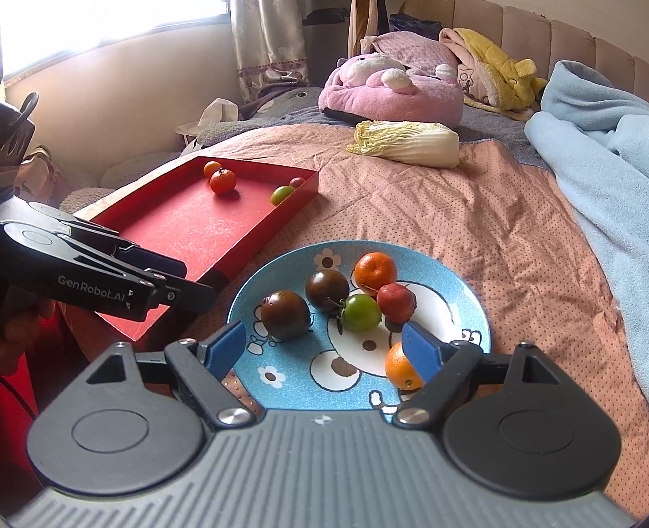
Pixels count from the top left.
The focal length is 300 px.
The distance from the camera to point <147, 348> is 19.3 centimetres.
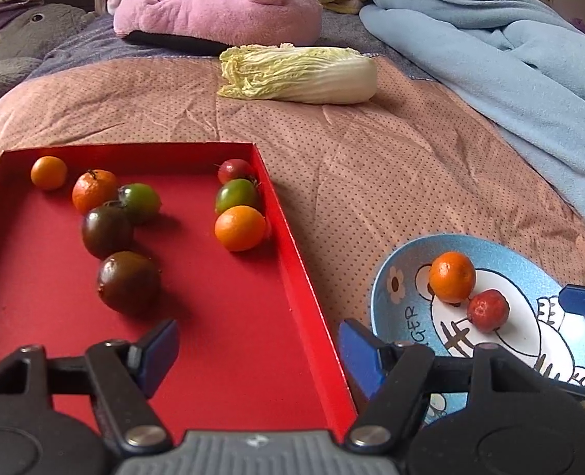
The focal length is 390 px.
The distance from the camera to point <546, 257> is 34.3 centimetres.
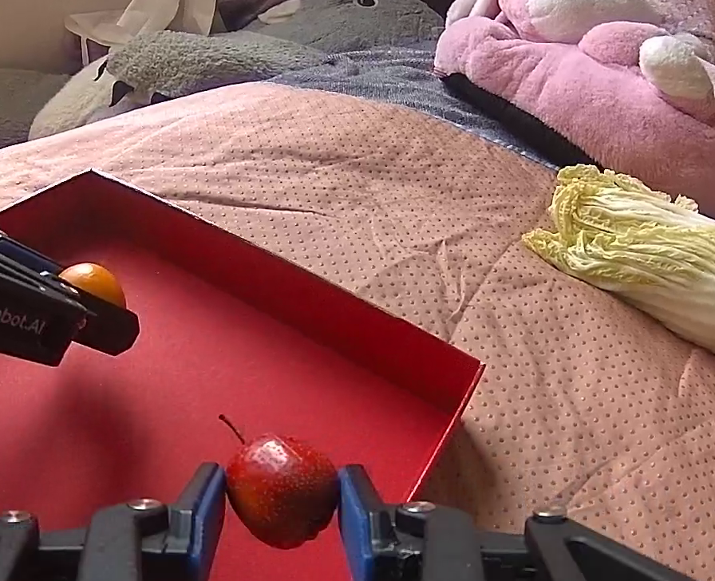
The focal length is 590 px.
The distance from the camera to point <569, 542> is 8.5 centimetres.
